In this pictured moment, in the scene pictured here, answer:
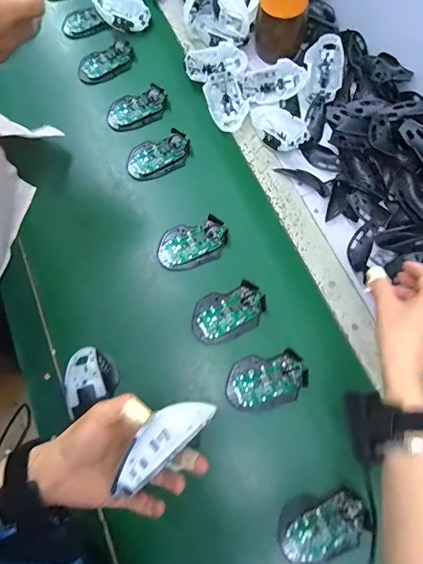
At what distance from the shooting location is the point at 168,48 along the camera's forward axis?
0.765 metres

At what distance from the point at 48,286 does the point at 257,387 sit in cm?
37.9

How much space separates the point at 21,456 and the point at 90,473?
0.207ft

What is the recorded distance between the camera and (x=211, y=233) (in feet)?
2.056

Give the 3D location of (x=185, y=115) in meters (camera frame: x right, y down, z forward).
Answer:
(-0.048, -0.307, 0.713)

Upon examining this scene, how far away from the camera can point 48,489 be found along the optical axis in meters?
0.356

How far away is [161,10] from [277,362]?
29.09 inches

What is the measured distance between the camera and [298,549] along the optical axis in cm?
50.5

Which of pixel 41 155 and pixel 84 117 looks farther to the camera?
pixel 84 117

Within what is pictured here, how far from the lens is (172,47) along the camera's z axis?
2.516 feet

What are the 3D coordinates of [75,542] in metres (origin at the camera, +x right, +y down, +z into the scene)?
(-0.122, 0.234, 0.371)

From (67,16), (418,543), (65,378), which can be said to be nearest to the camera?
(418,543)

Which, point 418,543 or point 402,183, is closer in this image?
point 418,543

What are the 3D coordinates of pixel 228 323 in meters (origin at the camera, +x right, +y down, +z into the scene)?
(0.025, 0.061, 0.590)

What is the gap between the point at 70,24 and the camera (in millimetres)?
792

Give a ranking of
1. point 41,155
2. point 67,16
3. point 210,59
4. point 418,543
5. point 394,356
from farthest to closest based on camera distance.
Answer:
point 67,16 > point 210,59 > point 41,155 > point 394,356 > point 418,543

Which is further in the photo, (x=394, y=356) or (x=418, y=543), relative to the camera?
(x=394, y=356)

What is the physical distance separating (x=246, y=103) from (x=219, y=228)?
0.240 meters

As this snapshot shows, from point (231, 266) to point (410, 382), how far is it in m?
0.400

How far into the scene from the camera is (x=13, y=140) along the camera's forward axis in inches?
23.47

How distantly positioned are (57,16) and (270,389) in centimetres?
84.7

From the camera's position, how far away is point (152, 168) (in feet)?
2.231

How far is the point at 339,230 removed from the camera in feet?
2.087
